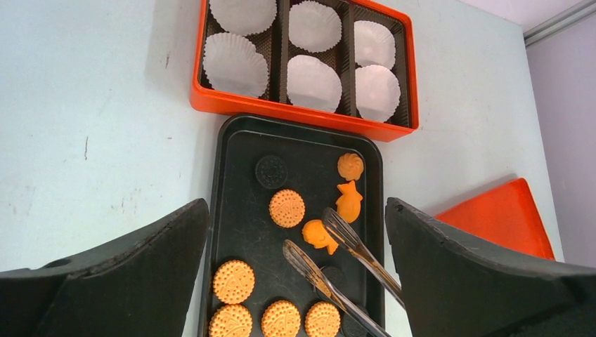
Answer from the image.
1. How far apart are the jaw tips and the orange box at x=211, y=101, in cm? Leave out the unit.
24.3
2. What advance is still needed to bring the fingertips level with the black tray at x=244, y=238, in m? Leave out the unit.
0.090
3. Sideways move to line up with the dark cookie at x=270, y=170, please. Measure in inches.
1.4 to the left
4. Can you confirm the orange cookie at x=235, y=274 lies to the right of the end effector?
no
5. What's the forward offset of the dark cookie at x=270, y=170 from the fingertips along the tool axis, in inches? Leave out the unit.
6.6
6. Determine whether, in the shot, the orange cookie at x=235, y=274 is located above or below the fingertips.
below
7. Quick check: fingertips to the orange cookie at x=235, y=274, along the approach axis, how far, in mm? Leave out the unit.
47
